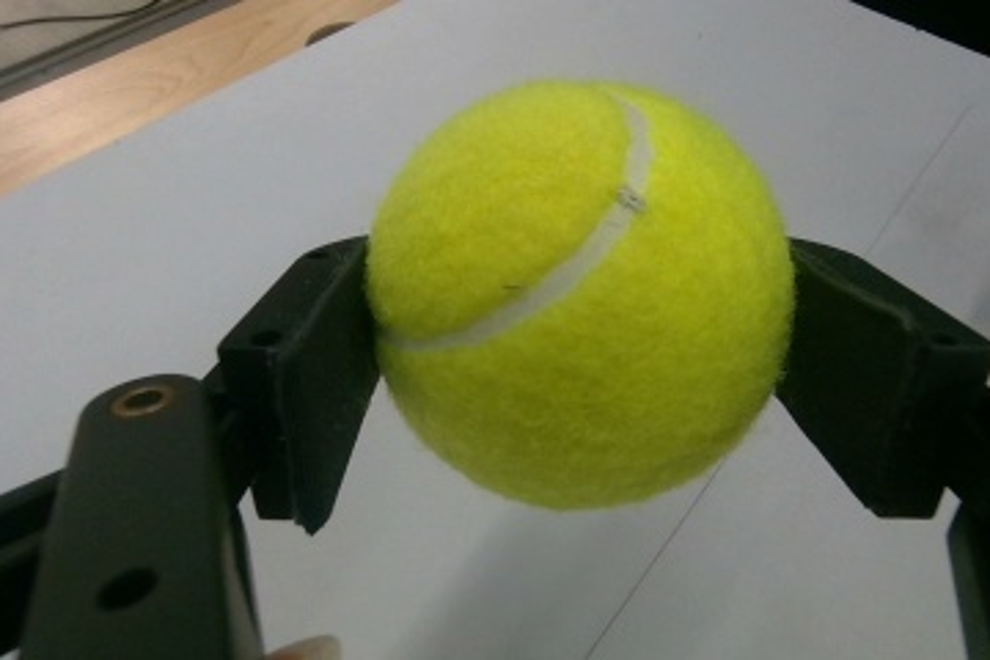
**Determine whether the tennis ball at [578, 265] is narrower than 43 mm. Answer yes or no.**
No

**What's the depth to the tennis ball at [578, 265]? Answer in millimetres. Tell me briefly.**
Estimated at 77 mm.

